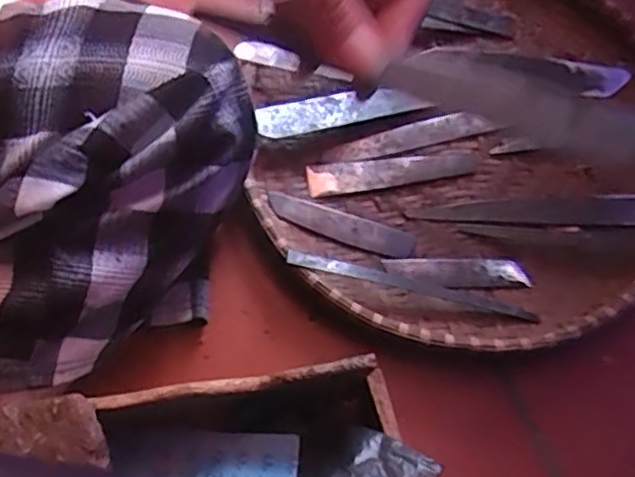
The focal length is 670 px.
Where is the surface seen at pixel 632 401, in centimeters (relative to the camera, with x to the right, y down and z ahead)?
(24.3, 12.9, 53.6)

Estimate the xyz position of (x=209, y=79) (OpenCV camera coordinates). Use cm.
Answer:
(-6.0, -8.4, 37.6)

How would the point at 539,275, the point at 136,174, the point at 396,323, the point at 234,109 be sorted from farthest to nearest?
the point at 539,275 → the point at 396,323 → the point at 234,109 → the point at 136,174

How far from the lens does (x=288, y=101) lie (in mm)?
522

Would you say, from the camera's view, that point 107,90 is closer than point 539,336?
Yes

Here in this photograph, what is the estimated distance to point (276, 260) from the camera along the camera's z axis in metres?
0.47

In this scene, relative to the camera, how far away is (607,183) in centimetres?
53.2

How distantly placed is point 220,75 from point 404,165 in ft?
0.64

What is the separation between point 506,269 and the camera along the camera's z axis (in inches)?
20.10

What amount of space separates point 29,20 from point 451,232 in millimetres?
317

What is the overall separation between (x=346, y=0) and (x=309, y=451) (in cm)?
24.1

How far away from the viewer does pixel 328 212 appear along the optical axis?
1.668 ft

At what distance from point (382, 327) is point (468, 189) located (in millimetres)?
136

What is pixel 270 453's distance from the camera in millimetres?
369

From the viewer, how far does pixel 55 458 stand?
0.991 ft

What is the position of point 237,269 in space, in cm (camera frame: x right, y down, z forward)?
(-5.9, 2.3, 48.3)

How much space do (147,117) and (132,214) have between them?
0.170ft

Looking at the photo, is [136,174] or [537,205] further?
[537,205]

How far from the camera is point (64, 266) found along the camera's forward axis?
35.0 centimetres

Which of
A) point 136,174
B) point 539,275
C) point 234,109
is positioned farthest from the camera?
point 539,275

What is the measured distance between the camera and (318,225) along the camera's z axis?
1.649 ft

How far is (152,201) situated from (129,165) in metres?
0.02
